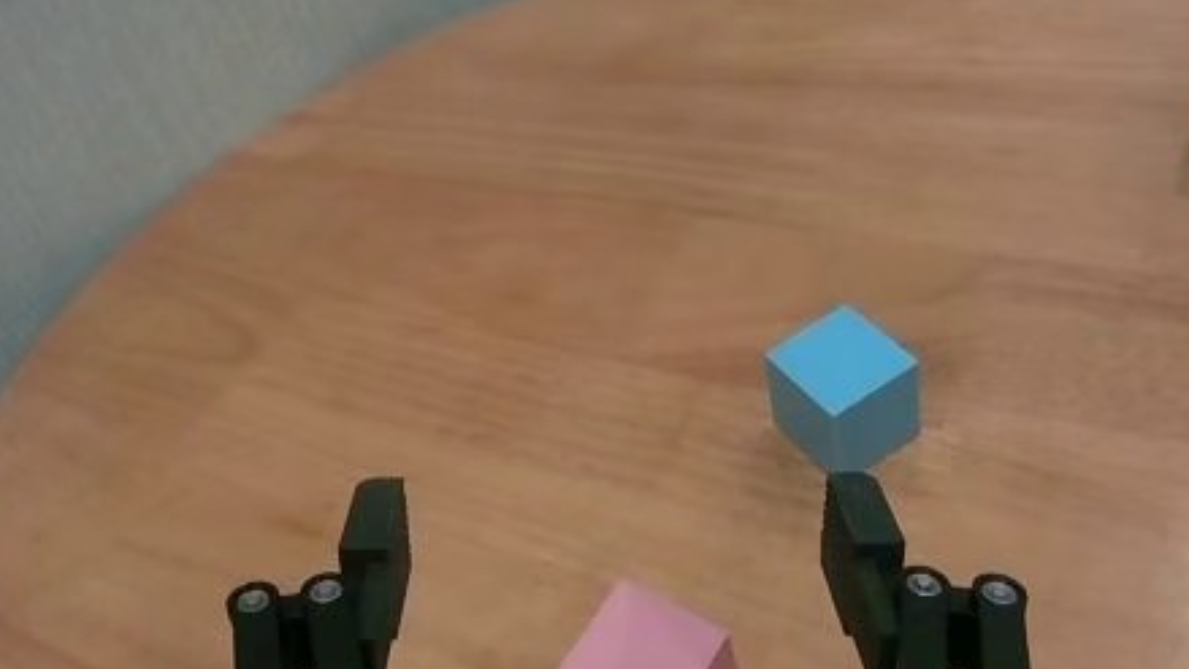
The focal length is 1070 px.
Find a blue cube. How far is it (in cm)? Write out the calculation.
Pixel: (846, 388)
Opposite edges: (803, 328), (889, 453)
Apparent size = √((889 − 803)² + (453 − 328)²) = 152 px
Actual size ≈ 4.2 cm
Distance = focal length × actual size / apparent size = 1070 × 4.2 / 152 = 29.6 cm
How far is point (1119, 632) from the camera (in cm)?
24.9
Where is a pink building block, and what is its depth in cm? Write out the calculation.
Pixel: (643, 651)
Opposite edges: (578, 640), (729, 640)
Apparent size = 729 − 578 = 151 px
Actual size ≈ 3.5 cm
Distance = focal length × actual size / apparent size = 1070 × 3.5 / 151 = 24.8 cm
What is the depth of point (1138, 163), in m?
0.36
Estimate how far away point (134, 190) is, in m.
0.49
